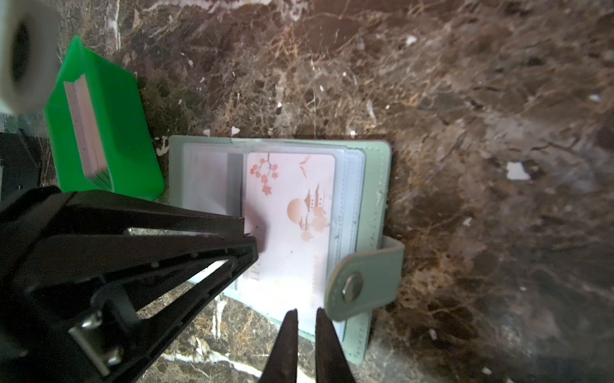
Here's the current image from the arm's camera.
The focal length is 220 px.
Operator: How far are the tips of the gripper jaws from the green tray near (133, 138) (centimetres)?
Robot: 18.9 centimetres
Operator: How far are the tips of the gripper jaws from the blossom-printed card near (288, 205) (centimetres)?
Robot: 5.5 centimetres
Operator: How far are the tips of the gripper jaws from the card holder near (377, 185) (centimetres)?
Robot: 6.6 centimetres
